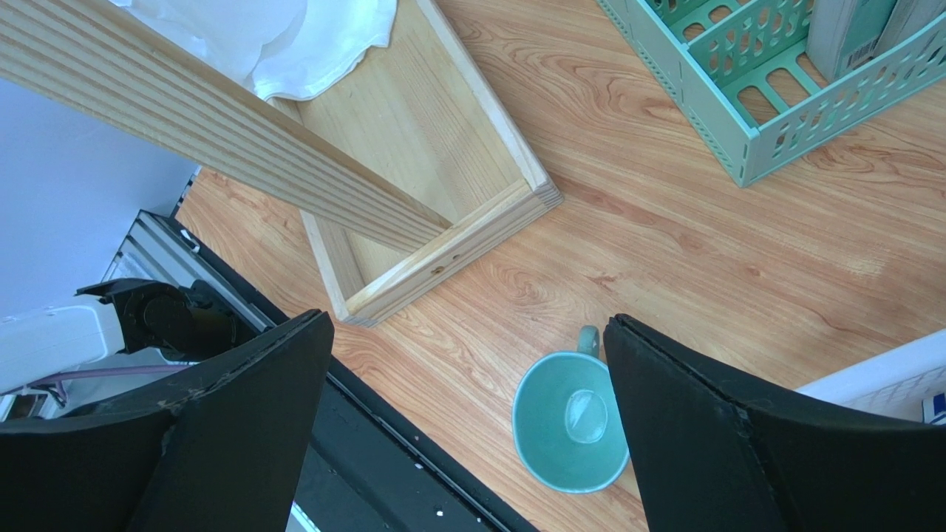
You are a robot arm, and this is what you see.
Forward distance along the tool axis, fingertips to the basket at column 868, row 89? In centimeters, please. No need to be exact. 20 cm or so.
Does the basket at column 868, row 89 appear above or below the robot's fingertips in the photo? In the photo, the basket at column 868, row 89 is above the robot's fingertips.
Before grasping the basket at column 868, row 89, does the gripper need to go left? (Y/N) N
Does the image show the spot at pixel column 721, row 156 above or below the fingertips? The spot at pixel column 721, row 156 appears above the fingertips in the image.
